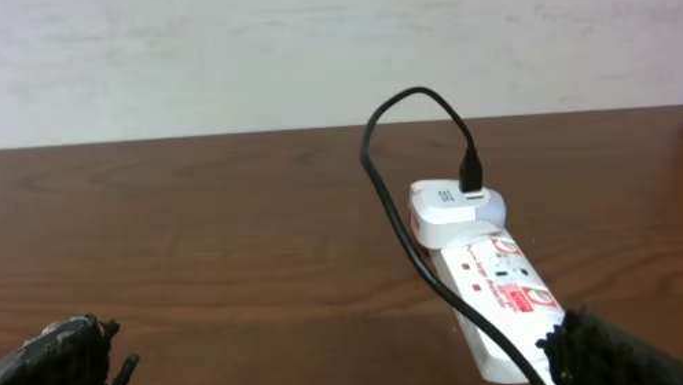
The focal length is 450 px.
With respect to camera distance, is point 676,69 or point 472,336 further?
point 676,69

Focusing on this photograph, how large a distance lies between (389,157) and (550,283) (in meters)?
0.238

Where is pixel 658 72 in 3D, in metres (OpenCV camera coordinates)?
(0.438, -0.166, 0.632)

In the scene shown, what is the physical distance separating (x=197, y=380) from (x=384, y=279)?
0.153 m

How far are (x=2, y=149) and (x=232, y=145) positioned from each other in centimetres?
32.7

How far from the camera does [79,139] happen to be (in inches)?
23.29

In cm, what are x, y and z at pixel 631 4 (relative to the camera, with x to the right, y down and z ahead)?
(36.8, -23.9, 58.1)

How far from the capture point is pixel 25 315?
1.069 ft

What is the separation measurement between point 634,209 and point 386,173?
23.6 cm

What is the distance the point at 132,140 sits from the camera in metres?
0.595

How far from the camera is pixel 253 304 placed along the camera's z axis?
0.331 metres

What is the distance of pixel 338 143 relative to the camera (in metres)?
0.563

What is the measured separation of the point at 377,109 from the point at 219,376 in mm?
436

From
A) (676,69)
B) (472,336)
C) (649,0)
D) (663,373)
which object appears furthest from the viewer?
(676,69)

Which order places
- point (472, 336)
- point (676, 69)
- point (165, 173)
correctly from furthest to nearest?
point (676, 69) → point (165, 173) → point (472, 336)

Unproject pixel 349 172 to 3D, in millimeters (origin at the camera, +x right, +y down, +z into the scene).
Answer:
(8, -22, 498)

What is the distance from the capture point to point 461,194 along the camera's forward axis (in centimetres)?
34.8

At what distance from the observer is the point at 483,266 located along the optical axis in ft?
1.047

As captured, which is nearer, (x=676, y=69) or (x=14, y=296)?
(x=14, y=296)

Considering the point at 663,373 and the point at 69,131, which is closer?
the point at 663,373

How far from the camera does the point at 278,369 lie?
28.1cm

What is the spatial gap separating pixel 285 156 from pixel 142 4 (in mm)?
246

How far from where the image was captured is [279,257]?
37.7 cm
